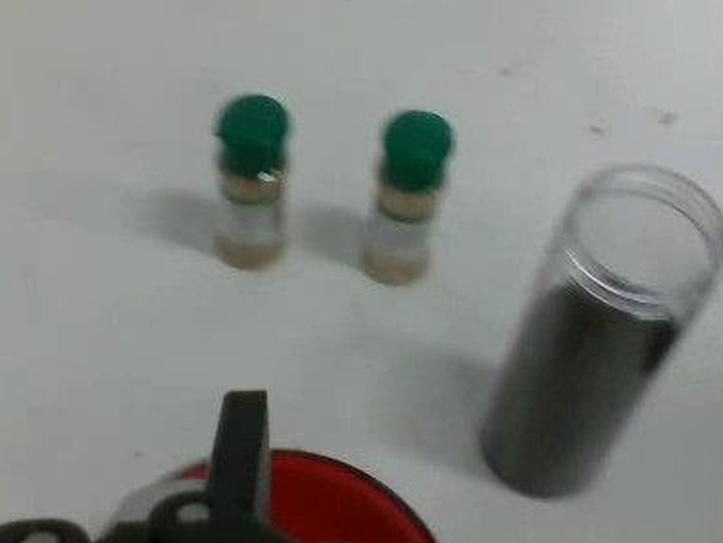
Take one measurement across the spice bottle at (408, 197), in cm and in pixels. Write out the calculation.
True span ≈ 3.1 cm
Edge pixels: (377, 192), (437, 203)
Span in the image = √((437 - 377)² + (203 - 192)²) = 61 px
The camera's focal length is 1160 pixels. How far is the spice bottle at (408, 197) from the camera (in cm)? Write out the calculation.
Depth = focal length · true span / span in the image = 1160 · 3.1 / 61 = 59.0 cm
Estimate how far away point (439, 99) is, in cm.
71.7
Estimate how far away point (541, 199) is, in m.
0.67
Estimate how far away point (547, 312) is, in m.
0.47
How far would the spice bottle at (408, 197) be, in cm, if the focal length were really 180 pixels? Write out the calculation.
Depth = focal length · true span / span in the image = 180 · 3.1 / 61 = 9.1 cm
